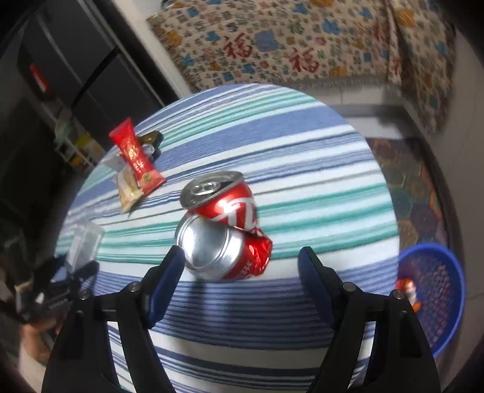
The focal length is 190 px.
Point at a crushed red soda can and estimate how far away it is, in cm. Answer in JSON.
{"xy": [219, 197], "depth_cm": 12.4}
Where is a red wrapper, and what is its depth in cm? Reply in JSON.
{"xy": [148, 178], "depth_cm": 22.2}
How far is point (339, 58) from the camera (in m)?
0.49
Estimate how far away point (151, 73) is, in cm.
62.9
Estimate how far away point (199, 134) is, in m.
0.27
